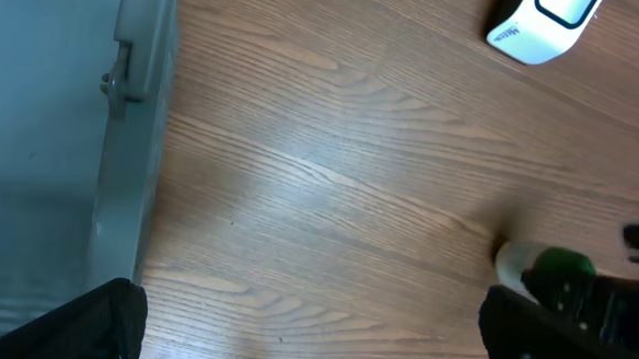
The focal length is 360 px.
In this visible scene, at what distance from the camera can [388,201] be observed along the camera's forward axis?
450mm

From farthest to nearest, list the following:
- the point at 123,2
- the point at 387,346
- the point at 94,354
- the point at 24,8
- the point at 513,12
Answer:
the point at 387,346, the point at 513,12, the point at 24,8, the point at 123,2, the point at 94,354

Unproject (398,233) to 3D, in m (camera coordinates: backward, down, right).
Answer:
(-0.456, 0.069, 0.101)

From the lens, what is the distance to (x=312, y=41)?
415 millimetres

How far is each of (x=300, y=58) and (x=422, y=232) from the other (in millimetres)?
267

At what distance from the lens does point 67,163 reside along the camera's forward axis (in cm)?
35.4

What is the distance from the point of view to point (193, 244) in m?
0.397

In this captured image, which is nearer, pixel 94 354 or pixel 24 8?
pixel 94 354

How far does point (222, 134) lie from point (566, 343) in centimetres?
37.3

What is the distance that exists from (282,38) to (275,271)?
0.272 metres

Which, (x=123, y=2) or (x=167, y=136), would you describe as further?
(x=167, y=136)

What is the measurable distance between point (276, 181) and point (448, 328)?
0.307m

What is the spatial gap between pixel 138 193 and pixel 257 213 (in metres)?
0.285

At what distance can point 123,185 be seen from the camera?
128mm

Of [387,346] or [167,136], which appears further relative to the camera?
[387,346]

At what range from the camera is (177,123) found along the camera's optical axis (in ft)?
1.262

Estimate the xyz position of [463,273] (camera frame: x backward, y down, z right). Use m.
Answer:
(-0.483, 0.126, 0.193)

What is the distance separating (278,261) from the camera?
42.1 cm

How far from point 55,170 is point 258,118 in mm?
215

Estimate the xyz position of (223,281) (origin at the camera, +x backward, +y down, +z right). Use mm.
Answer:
(-408, 118, -111)

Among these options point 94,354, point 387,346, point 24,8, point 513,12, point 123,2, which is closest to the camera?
point 94,354

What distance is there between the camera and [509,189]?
19.36 inches

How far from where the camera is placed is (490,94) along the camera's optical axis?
1.562ft
